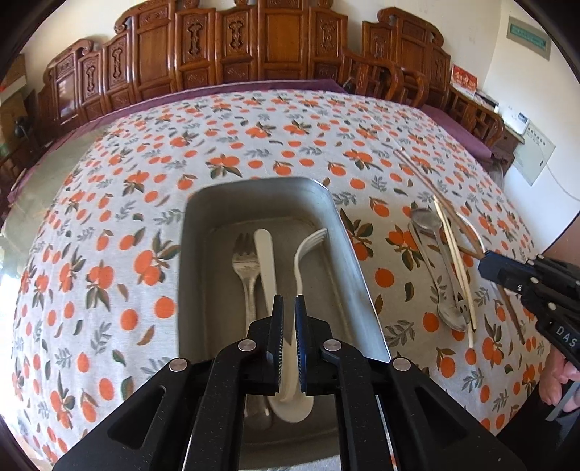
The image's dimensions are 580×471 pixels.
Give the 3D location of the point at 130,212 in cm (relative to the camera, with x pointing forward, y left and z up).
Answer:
(22.9, 20.3, 4.3)

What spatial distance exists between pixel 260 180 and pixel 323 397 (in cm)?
18.8

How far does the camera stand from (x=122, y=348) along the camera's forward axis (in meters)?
0.143

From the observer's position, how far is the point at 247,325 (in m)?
0.166

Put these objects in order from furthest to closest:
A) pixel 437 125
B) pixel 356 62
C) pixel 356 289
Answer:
pixel 356 62, pixel 437 125, pixel 356 289

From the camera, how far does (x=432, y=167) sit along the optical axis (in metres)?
0.338

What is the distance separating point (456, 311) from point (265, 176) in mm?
276

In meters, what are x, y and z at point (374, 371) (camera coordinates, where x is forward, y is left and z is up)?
(0.071, -0.032, -0.047)

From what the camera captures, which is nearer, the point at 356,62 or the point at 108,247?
the point at 108,247

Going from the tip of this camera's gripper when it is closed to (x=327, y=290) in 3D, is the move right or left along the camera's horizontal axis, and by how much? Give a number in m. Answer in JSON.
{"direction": "right", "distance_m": 0.034}

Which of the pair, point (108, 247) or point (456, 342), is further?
point (108, 247)

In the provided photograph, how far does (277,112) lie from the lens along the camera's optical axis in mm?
402

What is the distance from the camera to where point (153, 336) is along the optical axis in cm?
15.5

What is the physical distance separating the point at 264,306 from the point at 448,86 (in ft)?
5.819

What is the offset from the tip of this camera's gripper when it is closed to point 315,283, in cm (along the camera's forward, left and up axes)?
(6.4, -2.3, 0.2)

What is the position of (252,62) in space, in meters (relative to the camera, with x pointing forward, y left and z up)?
(0.852, 0.192, 0.957)

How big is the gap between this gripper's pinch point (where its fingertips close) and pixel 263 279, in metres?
0.048

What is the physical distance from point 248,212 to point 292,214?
4.5cm

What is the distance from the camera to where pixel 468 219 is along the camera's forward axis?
0.877 ft

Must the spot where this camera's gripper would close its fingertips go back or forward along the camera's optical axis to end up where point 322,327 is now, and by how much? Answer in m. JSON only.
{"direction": "back", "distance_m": 0.036}

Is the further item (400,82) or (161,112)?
(400,82)

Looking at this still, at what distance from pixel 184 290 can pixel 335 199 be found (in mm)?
195

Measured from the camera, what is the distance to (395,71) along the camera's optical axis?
53.4cm

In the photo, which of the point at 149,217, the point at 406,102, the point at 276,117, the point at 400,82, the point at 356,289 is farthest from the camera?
the point at 406,102

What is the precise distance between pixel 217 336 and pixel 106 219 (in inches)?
8.86

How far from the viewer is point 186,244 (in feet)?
0.519

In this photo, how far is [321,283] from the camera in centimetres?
19.5
